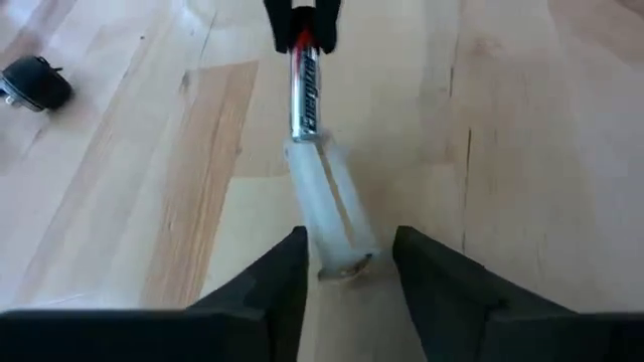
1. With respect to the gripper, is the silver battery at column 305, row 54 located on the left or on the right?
Left.
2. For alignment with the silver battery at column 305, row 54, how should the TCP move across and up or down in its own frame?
1.6cm left, 5.9cm up.
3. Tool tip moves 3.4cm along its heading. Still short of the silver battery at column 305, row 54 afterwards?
Nope.
